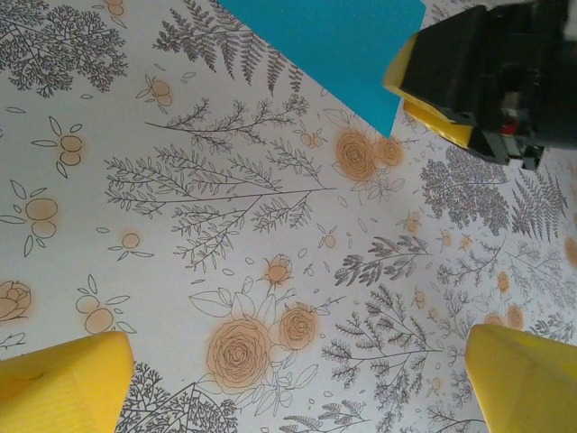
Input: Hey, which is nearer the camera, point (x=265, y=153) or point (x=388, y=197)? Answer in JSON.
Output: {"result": "point (x=265, y=153)"}
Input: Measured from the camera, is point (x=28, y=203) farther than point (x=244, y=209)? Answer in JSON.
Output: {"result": false}
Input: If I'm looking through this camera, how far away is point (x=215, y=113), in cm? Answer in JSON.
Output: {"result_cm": 22.9}
